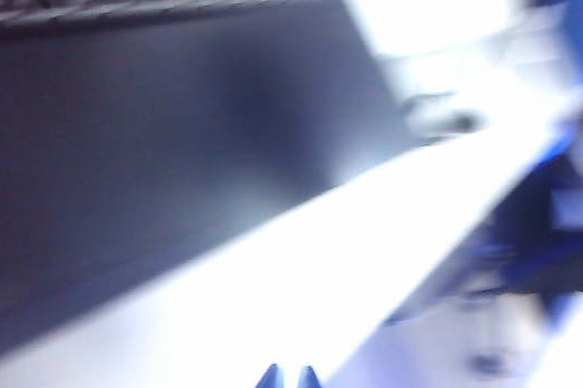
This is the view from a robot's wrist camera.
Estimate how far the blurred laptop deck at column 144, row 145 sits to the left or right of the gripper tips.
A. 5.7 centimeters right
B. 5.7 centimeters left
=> B. 5.7 centimeters left
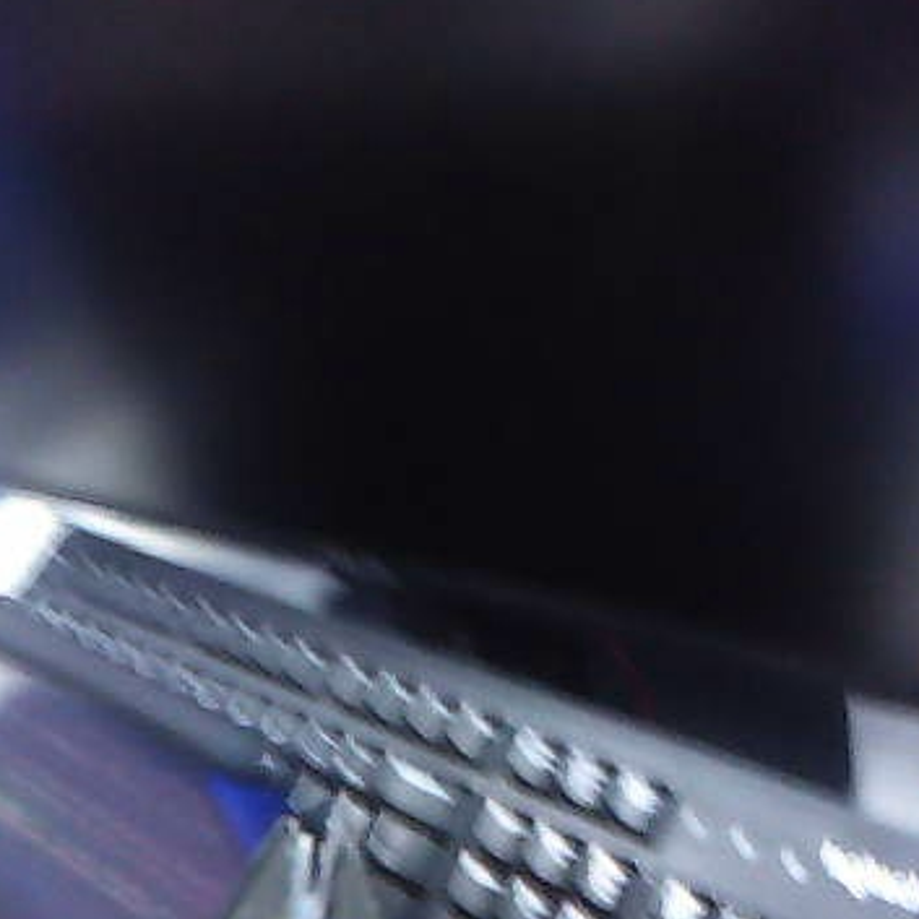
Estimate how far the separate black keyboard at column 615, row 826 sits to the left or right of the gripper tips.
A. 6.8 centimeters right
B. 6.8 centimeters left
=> A. 6.8 centimeters right
